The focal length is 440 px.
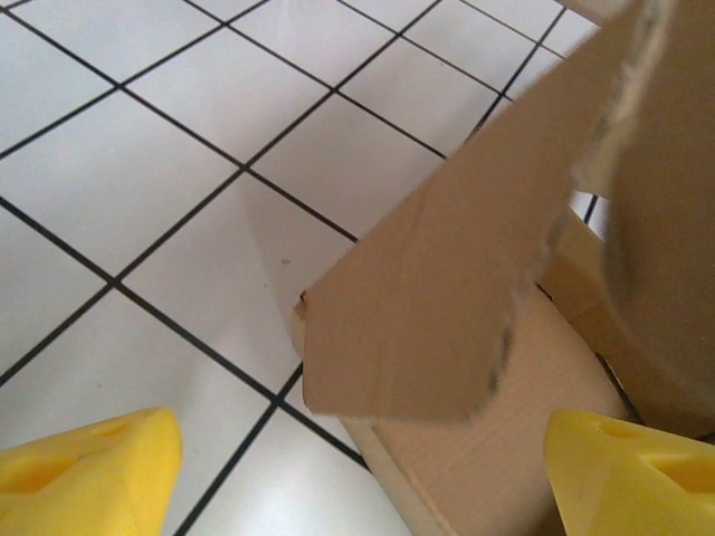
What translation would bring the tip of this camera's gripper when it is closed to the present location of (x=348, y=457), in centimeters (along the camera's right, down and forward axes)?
(-0.5, 5.1, 10.7)

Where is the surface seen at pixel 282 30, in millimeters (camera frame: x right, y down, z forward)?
(-57, -186, 340)

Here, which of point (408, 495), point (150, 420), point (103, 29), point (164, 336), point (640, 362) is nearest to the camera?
point (150, 420)

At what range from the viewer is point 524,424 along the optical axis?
0.738 feet

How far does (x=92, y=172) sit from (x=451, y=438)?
0.783 feet

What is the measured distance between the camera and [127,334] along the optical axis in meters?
0.206

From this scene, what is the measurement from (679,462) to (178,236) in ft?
0.745

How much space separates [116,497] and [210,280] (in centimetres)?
16.4

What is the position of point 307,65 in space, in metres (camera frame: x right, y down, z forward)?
(-0.035, -0.152, 0.327)

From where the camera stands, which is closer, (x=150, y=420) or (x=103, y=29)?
(x=150, y=420)

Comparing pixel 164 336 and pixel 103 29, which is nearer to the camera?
pixel 164 336

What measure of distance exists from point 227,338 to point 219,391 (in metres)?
0.026

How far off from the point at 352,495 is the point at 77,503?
0.152 metres

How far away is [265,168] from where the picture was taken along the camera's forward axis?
0.271 meters

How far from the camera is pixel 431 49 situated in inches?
14.54

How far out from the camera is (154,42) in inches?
11.98

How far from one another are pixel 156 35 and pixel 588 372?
0.357 metres

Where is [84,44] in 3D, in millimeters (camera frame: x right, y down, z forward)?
(-180, -150, 290)

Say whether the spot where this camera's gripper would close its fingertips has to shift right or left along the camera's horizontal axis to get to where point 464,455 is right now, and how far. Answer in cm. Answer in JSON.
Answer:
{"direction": "right", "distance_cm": 5.1}

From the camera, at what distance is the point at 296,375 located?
0.213 m

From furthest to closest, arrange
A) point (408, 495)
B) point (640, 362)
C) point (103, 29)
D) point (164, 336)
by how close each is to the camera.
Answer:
point (103, 29)
point (640, 362)
point (164, 336)
point (408, 495)

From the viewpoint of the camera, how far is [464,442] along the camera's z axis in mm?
213

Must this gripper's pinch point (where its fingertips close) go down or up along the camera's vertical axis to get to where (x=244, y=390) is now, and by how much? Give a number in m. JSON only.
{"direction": "down", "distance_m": 0.021}

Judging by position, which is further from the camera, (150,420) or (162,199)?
(162,199)

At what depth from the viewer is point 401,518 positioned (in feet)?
0.631

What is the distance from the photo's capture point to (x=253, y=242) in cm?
24.4

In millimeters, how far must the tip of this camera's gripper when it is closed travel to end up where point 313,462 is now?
116
